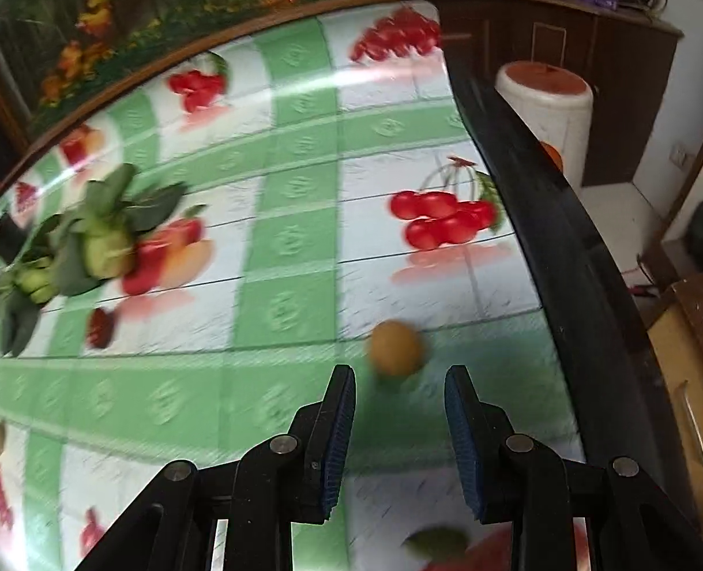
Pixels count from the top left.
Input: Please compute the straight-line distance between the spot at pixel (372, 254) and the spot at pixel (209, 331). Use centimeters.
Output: My estimate is 10.2 cm.
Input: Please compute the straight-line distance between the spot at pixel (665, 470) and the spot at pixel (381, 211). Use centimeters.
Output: My estimate is 21.1 cm.
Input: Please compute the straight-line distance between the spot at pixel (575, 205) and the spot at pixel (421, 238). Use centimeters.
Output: My estimate is 9.9 cm.
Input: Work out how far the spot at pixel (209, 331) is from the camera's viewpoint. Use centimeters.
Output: The camera is 18.9 cm from the spot at pixel (209, 331).
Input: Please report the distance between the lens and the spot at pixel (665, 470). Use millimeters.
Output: About 94 mm from the camera.
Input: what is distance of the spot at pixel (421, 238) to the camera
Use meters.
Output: Estimated at 0.195 m.
